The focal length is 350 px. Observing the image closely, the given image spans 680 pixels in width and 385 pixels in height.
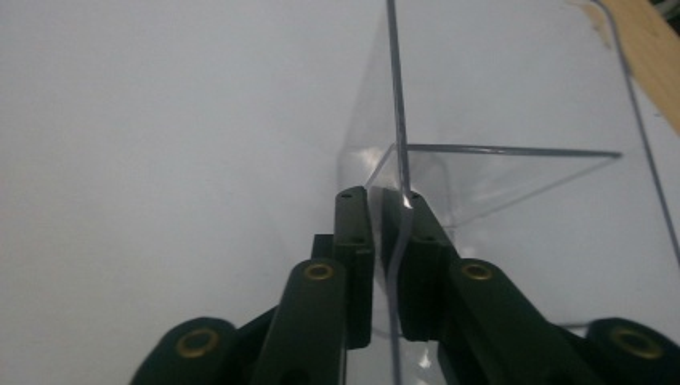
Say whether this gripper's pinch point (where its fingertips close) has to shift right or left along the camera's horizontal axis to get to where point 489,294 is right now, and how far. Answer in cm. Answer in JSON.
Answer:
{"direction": "right", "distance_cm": 1.8}

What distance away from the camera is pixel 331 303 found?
61mm

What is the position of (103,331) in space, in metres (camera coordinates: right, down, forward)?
(-0.096, 0.057, 0.141)

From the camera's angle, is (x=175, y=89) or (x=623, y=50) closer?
(x=175, y=89)

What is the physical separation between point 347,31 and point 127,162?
0.138 m

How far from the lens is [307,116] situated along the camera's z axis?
18.5 centimetres

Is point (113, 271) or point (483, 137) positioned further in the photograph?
point (483, 137)

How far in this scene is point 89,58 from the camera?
173 millimetres

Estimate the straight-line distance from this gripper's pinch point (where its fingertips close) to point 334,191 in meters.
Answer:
0.065

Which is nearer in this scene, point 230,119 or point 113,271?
point 113,271

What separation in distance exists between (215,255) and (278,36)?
0.125m

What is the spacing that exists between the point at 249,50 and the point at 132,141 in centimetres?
7.7

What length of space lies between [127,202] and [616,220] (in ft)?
0.870

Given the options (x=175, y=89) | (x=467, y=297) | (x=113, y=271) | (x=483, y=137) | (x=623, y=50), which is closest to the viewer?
(x=467, y=297)

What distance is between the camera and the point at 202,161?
16.8cm

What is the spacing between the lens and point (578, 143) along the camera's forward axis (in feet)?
0.697

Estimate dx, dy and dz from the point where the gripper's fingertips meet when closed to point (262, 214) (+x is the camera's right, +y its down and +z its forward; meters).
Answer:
(-0.046, 0.004, 0.054)

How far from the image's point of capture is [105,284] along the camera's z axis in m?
0.146

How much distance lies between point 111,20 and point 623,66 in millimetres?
320

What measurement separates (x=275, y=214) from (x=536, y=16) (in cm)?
22.0

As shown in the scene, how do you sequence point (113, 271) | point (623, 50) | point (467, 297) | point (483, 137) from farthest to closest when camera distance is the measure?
1. point (623, 50)
2. point (483, 137)
3. point (113, 271)
4. point (467, 297)

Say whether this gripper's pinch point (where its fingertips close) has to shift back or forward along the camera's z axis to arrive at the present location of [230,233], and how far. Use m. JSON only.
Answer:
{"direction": "forward", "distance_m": 0.049}

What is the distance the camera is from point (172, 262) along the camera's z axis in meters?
0.153

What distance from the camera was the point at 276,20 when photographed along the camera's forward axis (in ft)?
0.652

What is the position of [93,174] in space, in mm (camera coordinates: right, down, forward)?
(-112, -8, 158)

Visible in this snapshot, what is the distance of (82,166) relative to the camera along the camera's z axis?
0.158 m

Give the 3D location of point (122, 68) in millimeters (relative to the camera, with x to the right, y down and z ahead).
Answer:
(-109, -63, 174)
